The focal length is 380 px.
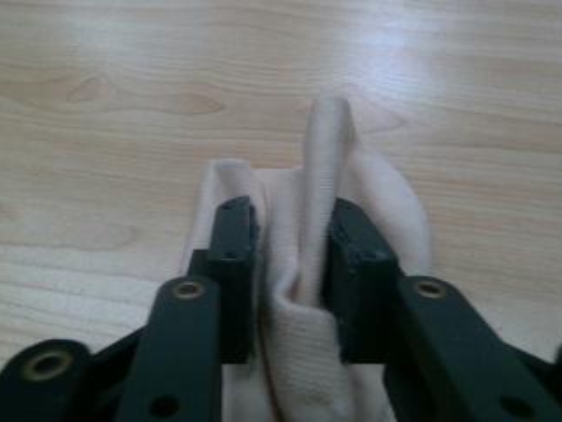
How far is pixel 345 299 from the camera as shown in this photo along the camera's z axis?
0.08 metres

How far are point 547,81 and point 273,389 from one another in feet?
0.49

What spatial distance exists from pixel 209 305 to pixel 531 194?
0.11m

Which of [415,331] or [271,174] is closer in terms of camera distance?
[415,331]

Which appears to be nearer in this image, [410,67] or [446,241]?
[446,241]

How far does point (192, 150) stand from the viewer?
0.437 feet

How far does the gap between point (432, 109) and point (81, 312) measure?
13.5cm

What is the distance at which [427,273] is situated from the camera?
95 millimetres

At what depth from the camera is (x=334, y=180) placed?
0.10 metres

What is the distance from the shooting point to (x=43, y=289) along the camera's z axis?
108mm

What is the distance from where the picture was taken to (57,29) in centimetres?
16.9

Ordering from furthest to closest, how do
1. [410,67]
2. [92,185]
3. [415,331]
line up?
1. [410,67]
2. [92,185]
3. [415,331]

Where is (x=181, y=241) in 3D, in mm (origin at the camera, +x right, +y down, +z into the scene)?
(-31, 9, 116)

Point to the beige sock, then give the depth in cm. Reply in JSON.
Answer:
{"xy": [324, 218], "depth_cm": 9.1}

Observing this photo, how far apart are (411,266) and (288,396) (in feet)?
0.13

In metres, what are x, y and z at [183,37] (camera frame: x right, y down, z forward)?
(-0.043, -0.076, 0.165)

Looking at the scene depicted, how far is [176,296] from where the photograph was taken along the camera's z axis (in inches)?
2.64

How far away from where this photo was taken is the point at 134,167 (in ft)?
0.42
